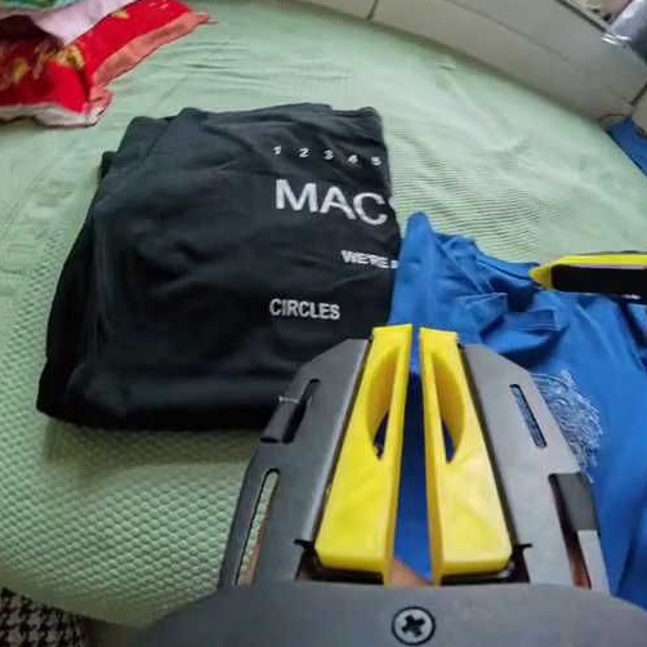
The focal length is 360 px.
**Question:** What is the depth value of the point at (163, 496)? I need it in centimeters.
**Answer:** ~23.0cm

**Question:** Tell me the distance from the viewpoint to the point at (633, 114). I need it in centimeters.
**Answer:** ~120.1cm

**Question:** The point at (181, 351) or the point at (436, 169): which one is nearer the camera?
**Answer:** The point at (181, 351)

